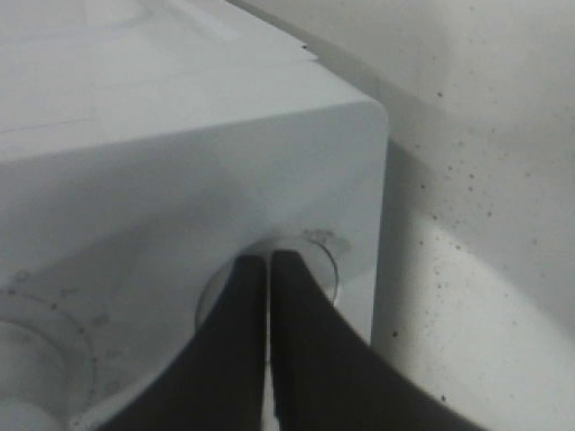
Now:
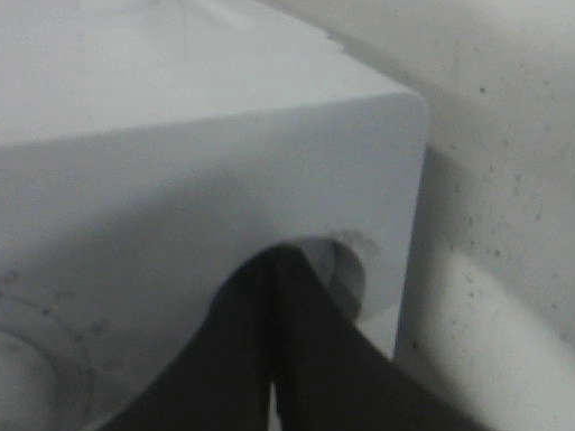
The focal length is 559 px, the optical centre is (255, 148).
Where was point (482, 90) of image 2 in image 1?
[439, 94]
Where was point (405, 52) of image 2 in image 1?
[375, 59]
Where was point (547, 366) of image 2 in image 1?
[501, 342]
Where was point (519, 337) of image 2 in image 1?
[477, 317]
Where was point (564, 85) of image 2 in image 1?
[505, 92]
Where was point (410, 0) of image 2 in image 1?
[378, 12]
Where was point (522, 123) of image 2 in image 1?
[473, 126]
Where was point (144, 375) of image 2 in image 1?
[141, 358]
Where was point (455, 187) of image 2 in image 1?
[421, 183]
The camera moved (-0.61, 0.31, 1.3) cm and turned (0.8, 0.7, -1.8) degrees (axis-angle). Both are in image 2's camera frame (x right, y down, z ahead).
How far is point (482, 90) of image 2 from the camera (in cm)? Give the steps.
Same point in image 1: (439, 94)
Lens distortion: small
Corrected for the turn = (439, 94) rotated by (-0.8, -0.7, 1.8) degrees = (433, 108)
Disparity in x = 433 − 482 = -49 px
Pixels from centre = 433 − 255 = 178 px
Depth = (focal length × move right − pixels from centre × move ahead) ÷ disparity = (559 × (-0.61) − 178 × 1.3) ÷ (-49) = (-340.99 − 231.4) ÷ (-49) = -572.39 ÷ (-49) = 11.7 cm
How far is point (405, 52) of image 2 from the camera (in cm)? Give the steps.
Same point in image 1: (375, 59)
Lens distortion: small
Corrected for the turn = (375, 59) rotated by (-0.8, -0.7, 1.8) degrees = (370, 71)
Disparity in x = 370 − 405 = -35 px
Pixels from centre = 370 − 255 = 115 px
Depth = (focal length × move right − pixels from centre × move ahead) ÷ disparity = (559 × (-0.61) − 115 × 1.3) ÷ (-35) = (-340.99 − 149.5) ÷ (-35) = -490.49 ÷ (-35) = 14.0 cm
